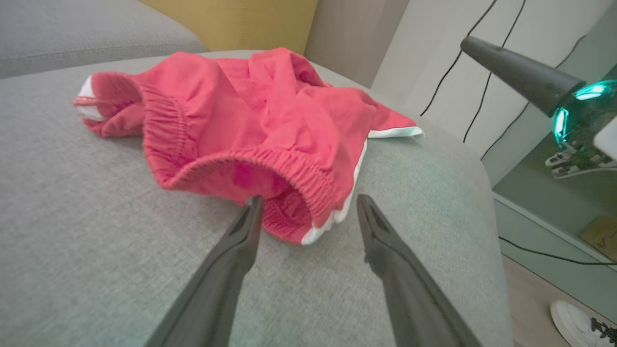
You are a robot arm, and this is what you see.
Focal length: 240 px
what is distance of point <397, 165> to the camera
Give it in millimetres.
Answer:
270
which one closer to camera, point <299, 29> or point <49, 140>?
Answer:
point <49, 140>
For point <463, 131> and point <114, 225>, how much farther from the camera is the first? Give it in millimetres.
Answer:
753
Quick check: how far is point <318, 318> from point <463, 131>? Give it in millimetres.
Answer:
983
Say which is nearer to the lens: point <87, 41> or point <318, 318>.
Answer:
point <318, 318>
